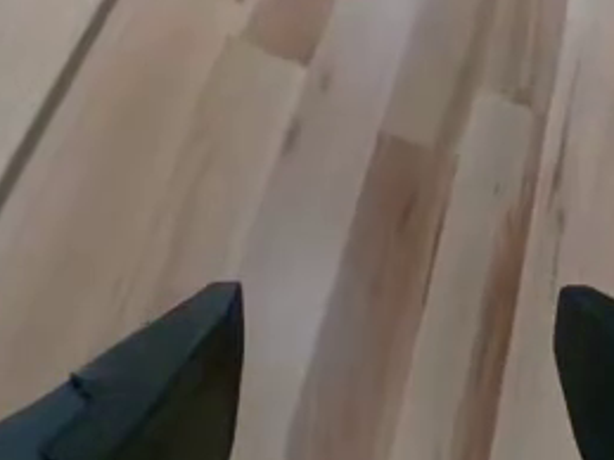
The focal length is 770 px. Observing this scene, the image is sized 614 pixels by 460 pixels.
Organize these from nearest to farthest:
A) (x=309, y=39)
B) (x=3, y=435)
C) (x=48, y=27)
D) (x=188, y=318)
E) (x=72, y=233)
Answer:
(x=3, y=435), (x=188, y=318), (x=48, y=27), (x=72, y=233), (x=309, y=39)

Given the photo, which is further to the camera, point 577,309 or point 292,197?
point 292,197

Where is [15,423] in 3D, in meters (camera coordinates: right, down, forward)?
(-0.025, 0.016, 0.067)

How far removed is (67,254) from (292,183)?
106 millimetres

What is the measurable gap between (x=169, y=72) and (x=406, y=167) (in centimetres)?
12.6

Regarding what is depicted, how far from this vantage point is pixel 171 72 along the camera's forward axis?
0.374 m

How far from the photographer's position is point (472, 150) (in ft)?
1.300

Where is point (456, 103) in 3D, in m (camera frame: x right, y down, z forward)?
(0.080, -0.068, 0.406)

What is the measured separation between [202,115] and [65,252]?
92 mm

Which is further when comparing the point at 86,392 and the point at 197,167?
the point at 197,167

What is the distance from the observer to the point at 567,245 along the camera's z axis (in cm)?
38.8

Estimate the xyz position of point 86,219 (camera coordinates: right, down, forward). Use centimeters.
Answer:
(-9.5, -0.5, 33.7)

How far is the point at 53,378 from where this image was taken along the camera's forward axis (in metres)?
0.310

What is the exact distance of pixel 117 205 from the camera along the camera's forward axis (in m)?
0.342

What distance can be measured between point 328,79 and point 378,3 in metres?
0.063

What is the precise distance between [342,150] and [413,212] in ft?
0.152

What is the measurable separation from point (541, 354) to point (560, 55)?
0.595 ft

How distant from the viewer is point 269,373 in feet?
1.083

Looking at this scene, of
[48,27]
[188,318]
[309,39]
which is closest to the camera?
[188,318]

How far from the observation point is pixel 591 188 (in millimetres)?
405

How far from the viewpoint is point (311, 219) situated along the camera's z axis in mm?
361

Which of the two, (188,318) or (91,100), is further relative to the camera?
(91,100)

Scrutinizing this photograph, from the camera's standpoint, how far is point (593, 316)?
0.093 m
